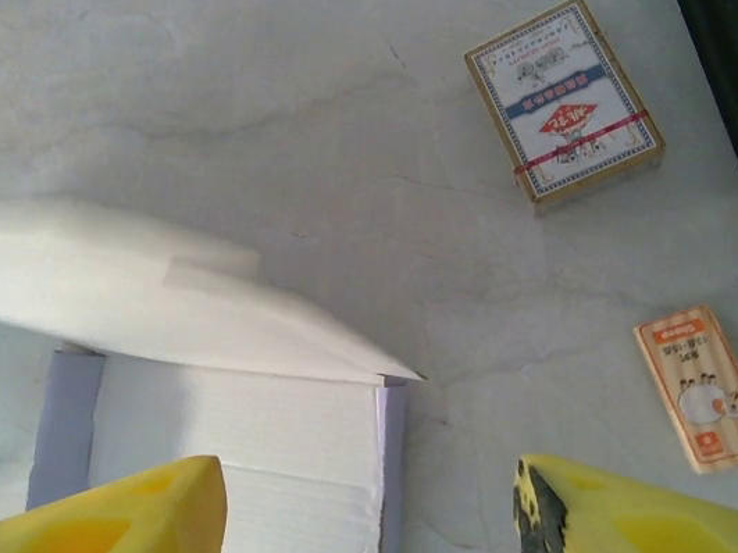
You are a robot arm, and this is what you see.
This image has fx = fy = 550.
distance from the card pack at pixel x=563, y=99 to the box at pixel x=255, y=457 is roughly 9.2 inches
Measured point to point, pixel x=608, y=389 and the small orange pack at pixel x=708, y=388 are 1.5 inches apart.
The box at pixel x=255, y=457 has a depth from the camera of 11.2 inches.
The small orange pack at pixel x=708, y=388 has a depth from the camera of 8.3 inches.
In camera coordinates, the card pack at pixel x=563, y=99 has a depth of 9.7 inches.
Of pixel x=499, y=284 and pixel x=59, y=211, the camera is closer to pixel x=499, y=284.
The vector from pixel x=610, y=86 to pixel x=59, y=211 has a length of 13.8 inches.
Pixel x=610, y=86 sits 9.5 inches from the camera.
